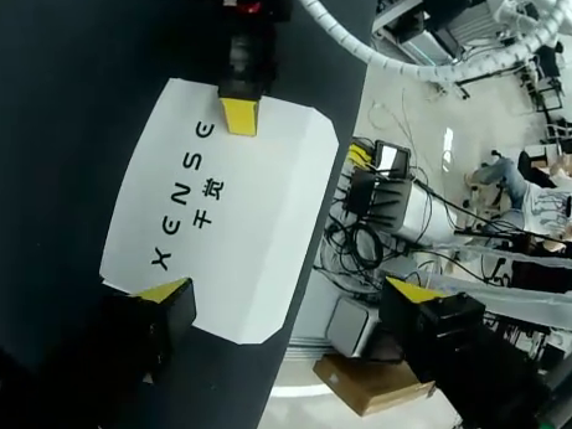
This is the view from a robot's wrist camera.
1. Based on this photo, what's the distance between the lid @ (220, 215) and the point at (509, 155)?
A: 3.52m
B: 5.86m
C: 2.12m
A
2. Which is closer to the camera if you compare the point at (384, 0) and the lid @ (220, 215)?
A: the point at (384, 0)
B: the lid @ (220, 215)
B
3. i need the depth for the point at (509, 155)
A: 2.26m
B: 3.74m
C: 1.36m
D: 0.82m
A
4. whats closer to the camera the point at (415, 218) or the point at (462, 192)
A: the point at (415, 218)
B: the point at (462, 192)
A
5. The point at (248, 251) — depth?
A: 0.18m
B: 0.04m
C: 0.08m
A
